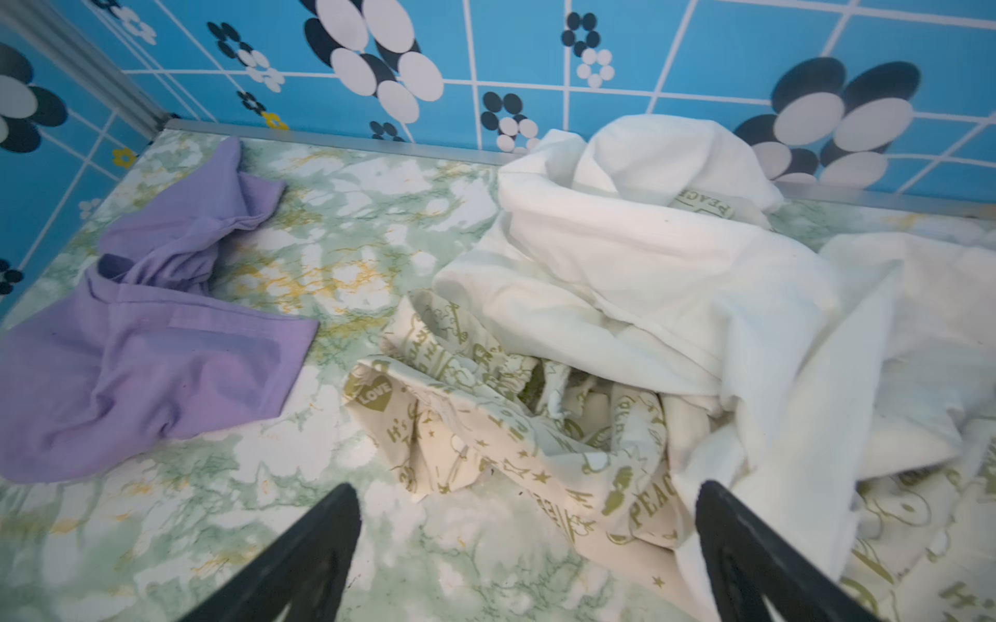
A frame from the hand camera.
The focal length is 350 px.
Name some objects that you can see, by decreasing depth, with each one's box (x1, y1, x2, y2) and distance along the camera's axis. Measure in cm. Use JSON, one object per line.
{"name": "white cloth", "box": [433, 116, 996, 579], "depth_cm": 24.3}
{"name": "beige printed cloth", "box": [343, 290, 694, 611], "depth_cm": 20.4}

